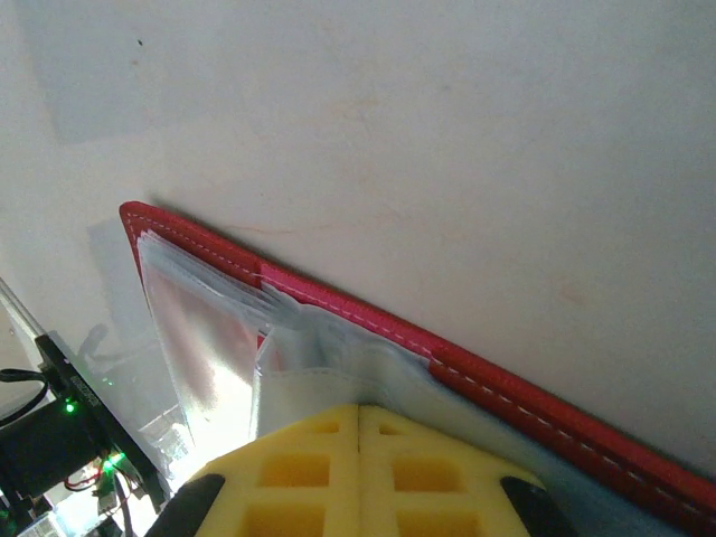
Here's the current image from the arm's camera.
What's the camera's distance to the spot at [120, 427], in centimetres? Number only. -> 34.3
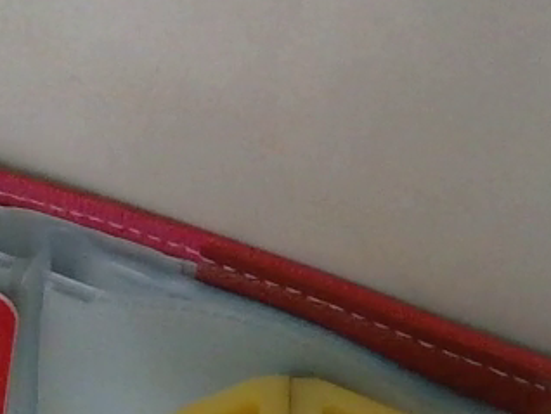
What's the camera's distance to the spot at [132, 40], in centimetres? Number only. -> 8.7
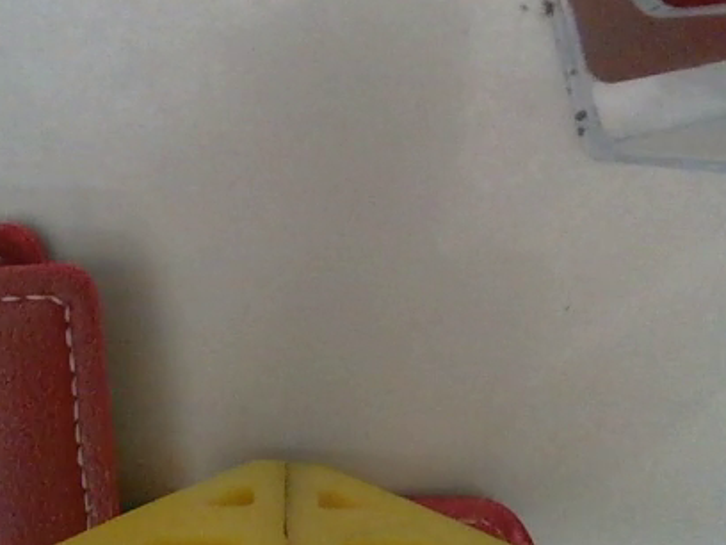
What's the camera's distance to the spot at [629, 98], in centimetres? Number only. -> 8.1
